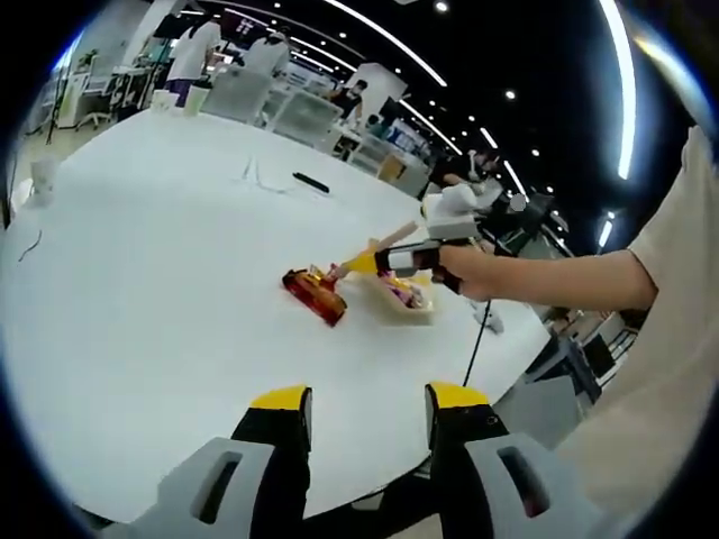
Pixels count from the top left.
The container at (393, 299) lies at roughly 40.5 centimeters from the camera.
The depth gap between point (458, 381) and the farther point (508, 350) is 23.5 centimeters.
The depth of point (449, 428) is 6.7 centimeters.
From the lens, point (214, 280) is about 25.0 centimeters away.
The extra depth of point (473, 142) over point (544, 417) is 407.9 centimeters.
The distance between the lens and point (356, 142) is 279.4 centimeters.
